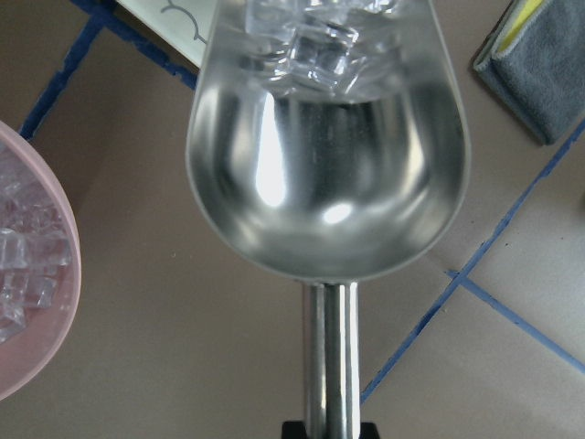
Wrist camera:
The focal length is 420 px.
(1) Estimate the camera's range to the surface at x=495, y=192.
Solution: 41.8 cm
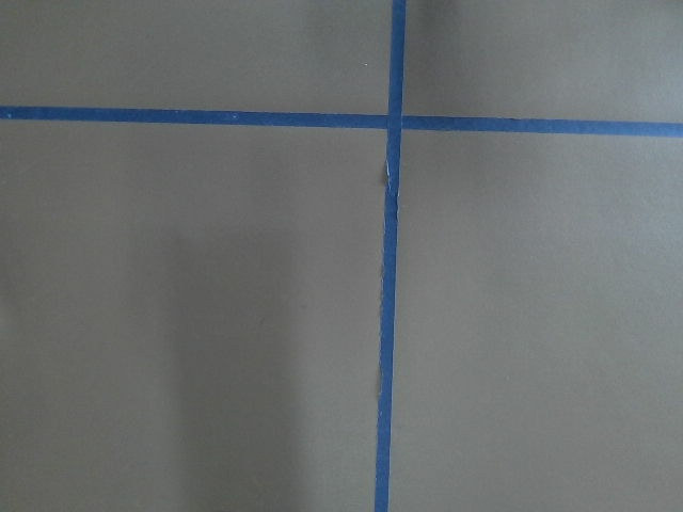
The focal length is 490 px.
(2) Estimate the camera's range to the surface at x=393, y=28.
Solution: 36.1 cm
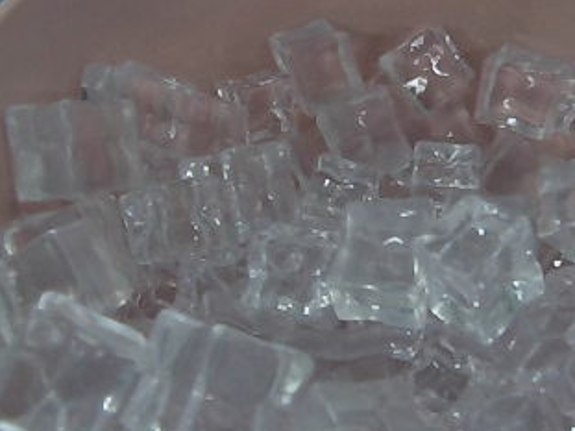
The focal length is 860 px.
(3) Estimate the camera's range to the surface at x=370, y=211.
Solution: 21.2 cm
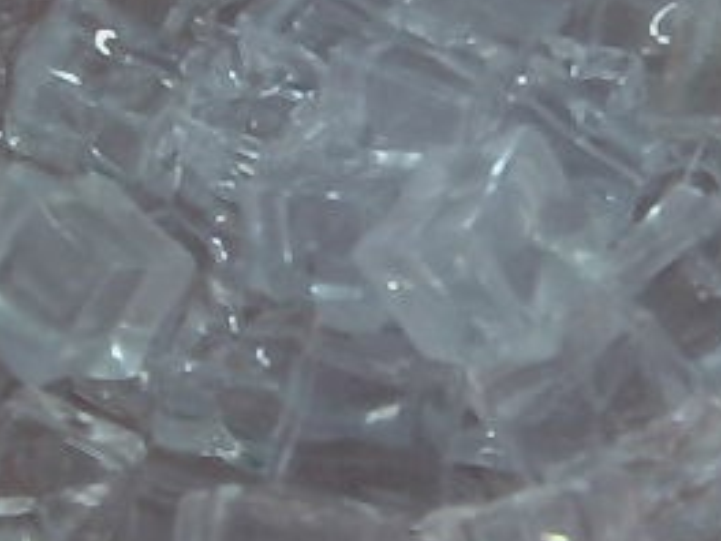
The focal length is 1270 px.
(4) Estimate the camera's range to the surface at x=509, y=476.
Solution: 16.5 cm
